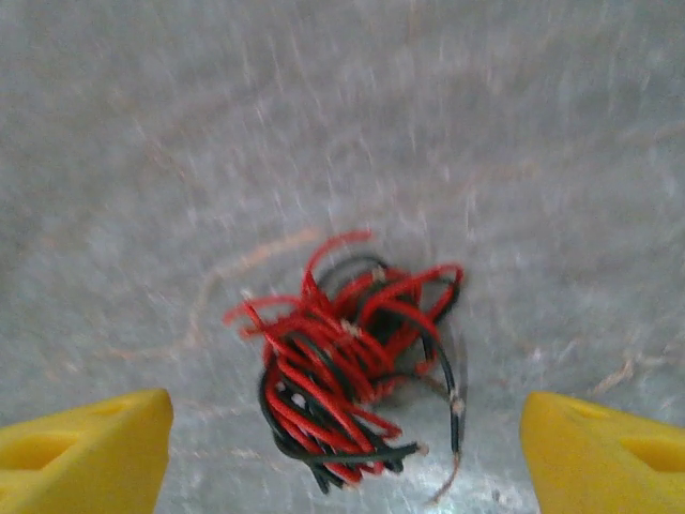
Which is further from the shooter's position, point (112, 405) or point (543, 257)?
point (543, 257)

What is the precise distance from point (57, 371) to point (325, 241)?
23.5 centimetres

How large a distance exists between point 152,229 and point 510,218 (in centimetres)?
22.2

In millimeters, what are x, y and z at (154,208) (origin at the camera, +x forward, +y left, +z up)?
(279, 129, 30)

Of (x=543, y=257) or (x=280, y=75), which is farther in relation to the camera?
(x=280, y=75)

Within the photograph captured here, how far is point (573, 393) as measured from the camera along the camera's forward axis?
0.17 metres

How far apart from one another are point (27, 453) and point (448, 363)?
14.9cm

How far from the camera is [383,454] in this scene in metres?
0.13

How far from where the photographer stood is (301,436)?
153mm

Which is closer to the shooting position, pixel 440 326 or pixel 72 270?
pixel 440 326

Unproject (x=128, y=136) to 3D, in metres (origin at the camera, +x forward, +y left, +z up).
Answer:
(0.296, 0.155, 0.083)

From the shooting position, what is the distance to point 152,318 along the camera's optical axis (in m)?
0.27

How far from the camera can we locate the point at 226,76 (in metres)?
0.26

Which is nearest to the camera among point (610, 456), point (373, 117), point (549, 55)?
point (610, 456)

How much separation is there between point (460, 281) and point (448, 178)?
5.0 centimetres

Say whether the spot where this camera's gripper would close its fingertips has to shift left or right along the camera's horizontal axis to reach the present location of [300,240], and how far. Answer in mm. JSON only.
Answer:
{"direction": "left", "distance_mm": 26}

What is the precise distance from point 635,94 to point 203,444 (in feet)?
0.92

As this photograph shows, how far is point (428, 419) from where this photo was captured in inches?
7.64

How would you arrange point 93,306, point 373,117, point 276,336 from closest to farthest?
1. point 276,336
2. point 373,117
3. point 93,306

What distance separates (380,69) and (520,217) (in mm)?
107

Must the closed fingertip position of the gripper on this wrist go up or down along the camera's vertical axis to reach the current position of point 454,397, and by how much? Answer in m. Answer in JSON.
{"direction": "down", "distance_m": 0.028}

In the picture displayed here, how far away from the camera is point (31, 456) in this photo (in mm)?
71

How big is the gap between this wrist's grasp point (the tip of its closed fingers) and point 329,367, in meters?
0.07

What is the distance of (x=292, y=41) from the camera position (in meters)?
0.25

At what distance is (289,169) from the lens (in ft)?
0.78

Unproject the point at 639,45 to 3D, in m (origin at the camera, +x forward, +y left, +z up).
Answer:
(0.174, -0.123, 0.087)

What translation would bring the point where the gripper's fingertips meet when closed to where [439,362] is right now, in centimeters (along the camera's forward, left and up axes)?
(9.8, -4.2, -1.5)
